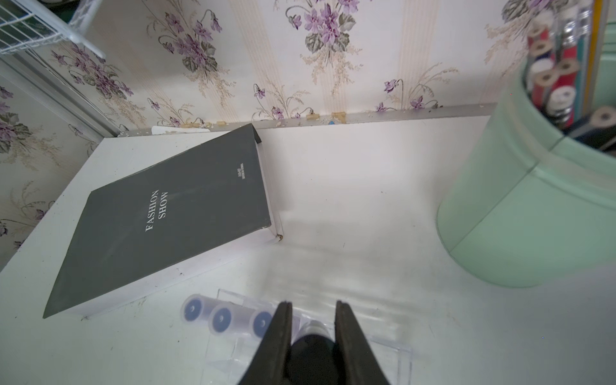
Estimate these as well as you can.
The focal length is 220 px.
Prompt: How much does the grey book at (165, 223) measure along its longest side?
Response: 27.2 cm

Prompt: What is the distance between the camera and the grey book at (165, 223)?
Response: 26.4 cm

